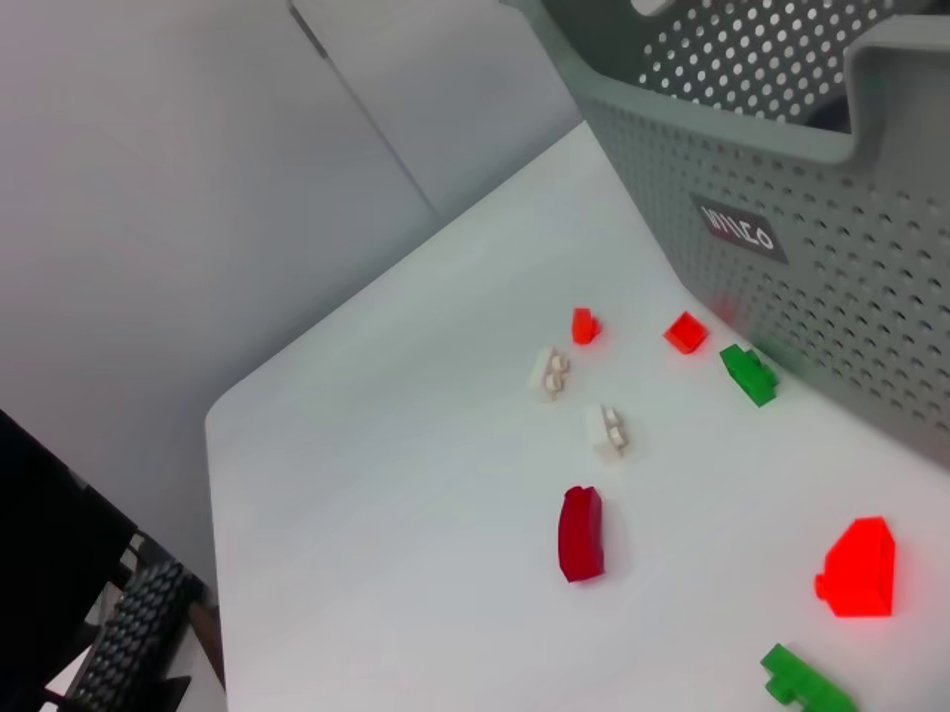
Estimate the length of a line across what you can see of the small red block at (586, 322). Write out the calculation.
Physical size: about 2.2 cm
Endpoints: (586, 307), (586, 344)
Size in the image = 344 - 307 = 37 px
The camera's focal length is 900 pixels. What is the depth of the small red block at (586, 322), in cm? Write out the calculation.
Depth = focal length * physical size / size in the image = 900 * 2.2 / 37 = 53.5 cm
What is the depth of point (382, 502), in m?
0.532
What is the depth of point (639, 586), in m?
0.377
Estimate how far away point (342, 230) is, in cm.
80.1
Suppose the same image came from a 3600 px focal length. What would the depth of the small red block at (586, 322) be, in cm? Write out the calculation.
Depth = focal length * physical size / size in the image = 3600 * 2.2 / 37 = 214.1 cm
